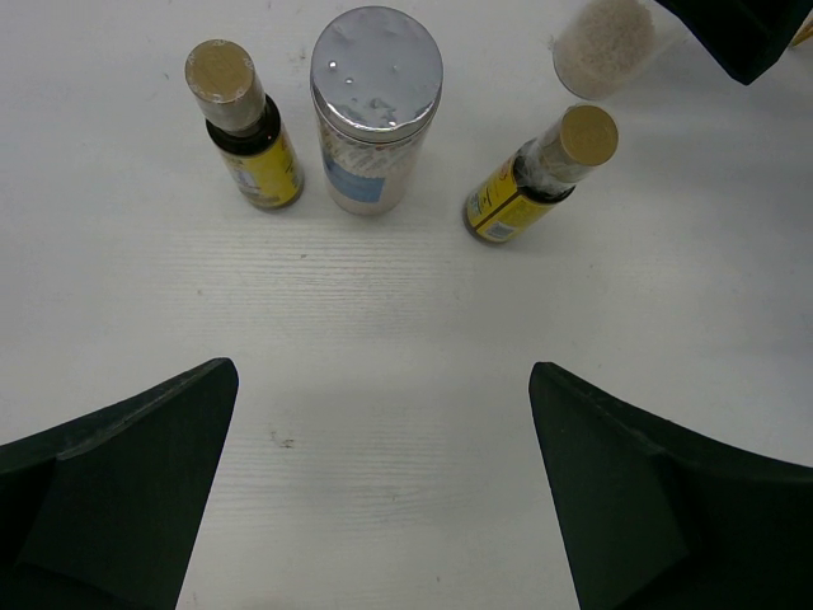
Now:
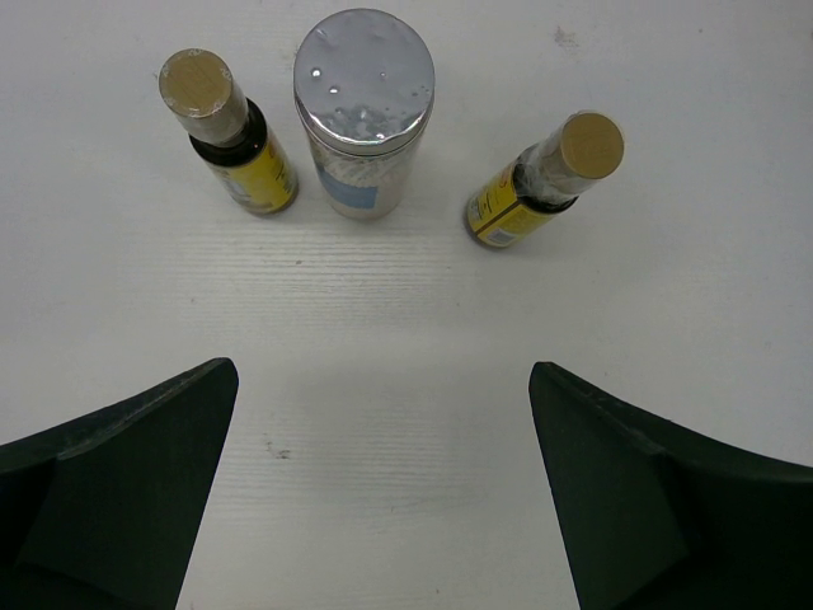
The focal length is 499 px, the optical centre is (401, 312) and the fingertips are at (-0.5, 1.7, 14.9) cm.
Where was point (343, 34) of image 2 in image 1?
[358, 30]
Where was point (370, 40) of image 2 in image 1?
[383, 35]
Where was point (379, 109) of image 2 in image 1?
[390, 99]
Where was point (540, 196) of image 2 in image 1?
[539, 186]
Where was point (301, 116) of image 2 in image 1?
[317, 105]
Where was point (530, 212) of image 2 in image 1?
[529, 203]
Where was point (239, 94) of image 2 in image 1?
[258, 85]
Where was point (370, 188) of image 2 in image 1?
[377, 179]
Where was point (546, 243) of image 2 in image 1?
[542, 238]
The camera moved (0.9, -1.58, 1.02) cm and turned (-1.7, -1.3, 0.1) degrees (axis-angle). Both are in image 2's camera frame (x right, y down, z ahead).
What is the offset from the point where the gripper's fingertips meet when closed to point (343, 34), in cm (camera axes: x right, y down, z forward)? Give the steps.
In image 1: (358, 30)
Lens distortion: small
Corrected for the turn = (358, 30) rotated by (1.7, 1.3, -0.1) degrees = (368, 11)
Shift in x = 368 - 343 = 25 px
Pixels from centre = 368 - 401 = -33 px
Depth = (focal length * move right - pixels from centre * move ahead) / shift = (499 * 0.9 - (-33) * 1.02) / 25 = (449.1 - (-33.66)) / 25 = 482.76 / 25 = 19.3 cm
Right of the camera ≈ -2.3 cm
Down from the camera ≈ -10.9 cm
From the fingertips = (right, down, depth) - fingertips = (-2.3, -10.9, 19.3) - (-0.5, 1.7, 14.9) = (-1.8, -12.6, 4.4) cm
Is that point where the fingertips would close? no
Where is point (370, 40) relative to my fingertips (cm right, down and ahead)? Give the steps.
In image 1: (383, 35)
Lens distortion: small
Corrected for the turn = (383, 35) rotated by (1.7, 1.3, -0.1) degrees = (394, 15)
Shift in y = 15 - 40 = -25 px
Pixels from centre = 15 - 312 = -297 px
Depth = (focal length * move down - pixels from centre * move ahead) / shift = (499 * (-1.58) - (-297) * 1.02) / (-25) = (-788.42 - (-302.94)) / (-25) = -485.48 / (-25) = 19.4 cm
Right of the camera = (x - centre x) * depth / focal length = (370 - 401) * 19.4 / 499 = -1.2 cm
Down from the camera = (y - centre y) * depth / focal length = (40 - 312) * 19.4 / 499 = -10.6 cm
From the fingertips = (right, down, depth) - fingertips = (-1.2, -10.6, 19.4) - (-0.5, 1.7, 14.9) = (-0.7, -12.3, 4.5) cm
Is that point where the fingertips would close? no
